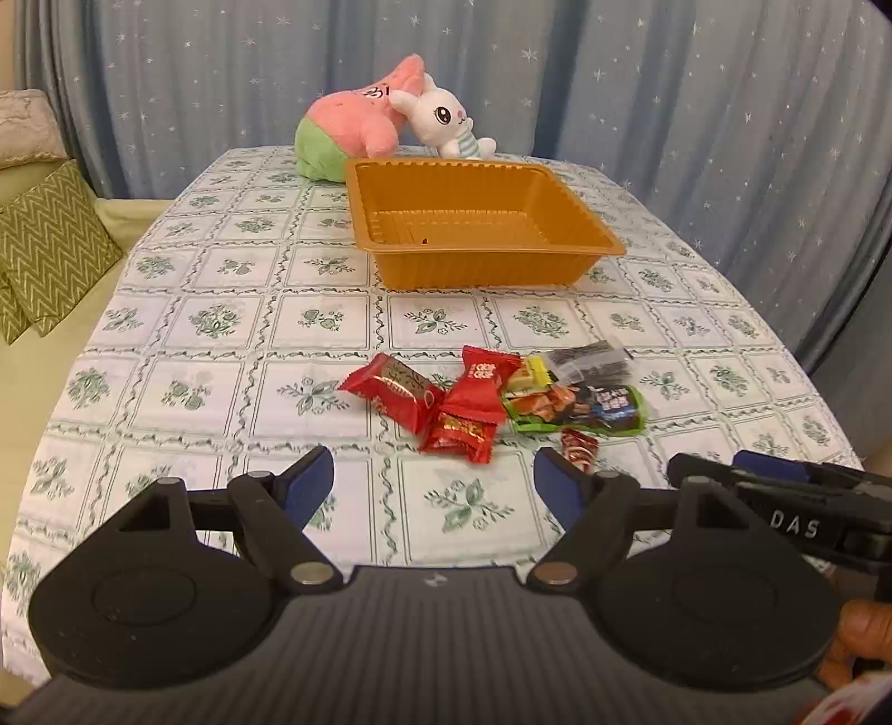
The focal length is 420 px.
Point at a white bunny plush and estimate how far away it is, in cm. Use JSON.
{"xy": [441, 121], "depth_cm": 55.1}
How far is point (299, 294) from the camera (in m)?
0.378
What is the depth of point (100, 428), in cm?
23.8
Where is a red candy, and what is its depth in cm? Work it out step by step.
Location: (401, 394)
Endpoints: (359, 369), (435, 414)
Span in the image = sqrt((435 - 359)^2 + (414 - 369)^2) = 88 px
Physical span ≈ 6.0 cm
Distance from the camera = focal length * physical span / span in the image = 420 * 6.0 / 88 = 28.6 cm
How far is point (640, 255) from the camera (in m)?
0.521
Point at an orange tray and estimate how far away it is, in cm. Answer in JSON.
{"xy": [438, 222], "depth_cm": 50.0}
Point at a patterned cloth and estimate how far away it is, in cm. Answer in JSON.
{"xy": [246, 305], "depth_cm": 35.7}
